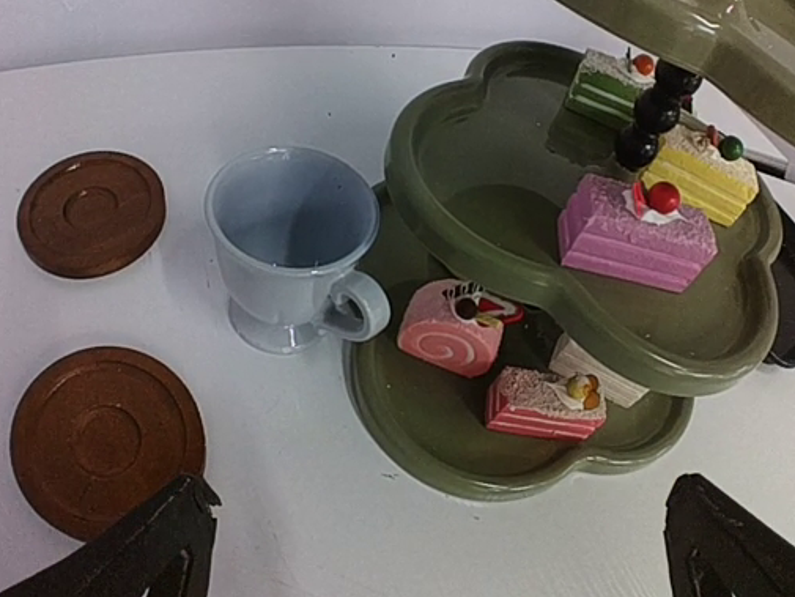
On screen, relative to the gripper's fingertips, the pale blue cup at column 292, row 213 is higher.
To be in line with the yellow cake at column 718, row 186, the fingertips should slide 15.1 cm to the right.
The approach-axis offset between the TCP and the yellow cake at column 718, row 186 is 19.0 cm.
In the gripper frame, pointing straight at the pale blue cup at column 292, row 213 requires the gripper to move down.
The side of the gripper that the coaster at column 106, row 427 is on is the left.
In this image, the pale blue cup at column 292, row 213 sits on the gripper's left.
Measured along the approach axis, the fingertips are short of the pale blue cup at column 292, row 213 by 21.6 cm.
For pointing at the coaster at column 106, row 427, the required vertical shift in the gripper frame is down.
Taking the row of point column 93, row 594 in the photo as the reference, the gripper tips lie above it.
